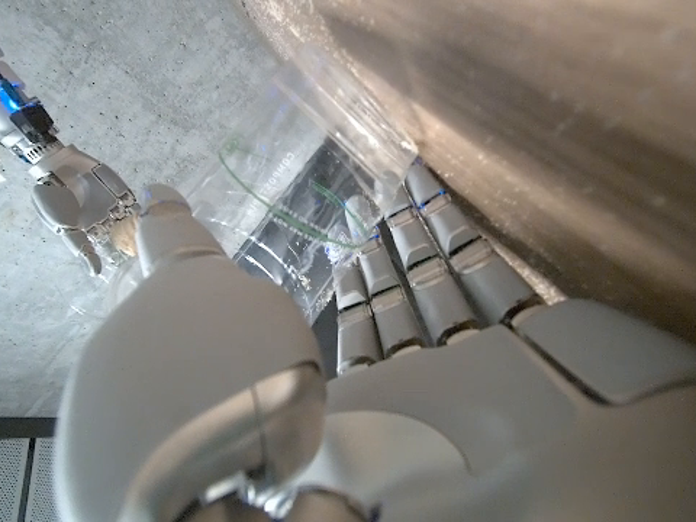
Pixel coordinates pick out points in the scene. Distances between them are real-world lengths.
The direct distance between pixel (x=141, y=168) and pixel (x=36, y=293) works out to 50.2 cm.
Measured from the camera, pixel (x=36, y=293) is 98.7 cm away.
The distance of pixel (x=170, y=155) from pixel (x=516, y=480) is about 105.7 cm.
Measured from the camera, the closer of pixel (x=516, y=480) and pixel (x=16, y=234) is pixel (x=516, y=480).
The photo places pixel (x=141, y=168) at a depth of 90.4 cm.
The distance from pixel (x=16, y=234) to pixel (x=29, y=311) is 26.4 cm.
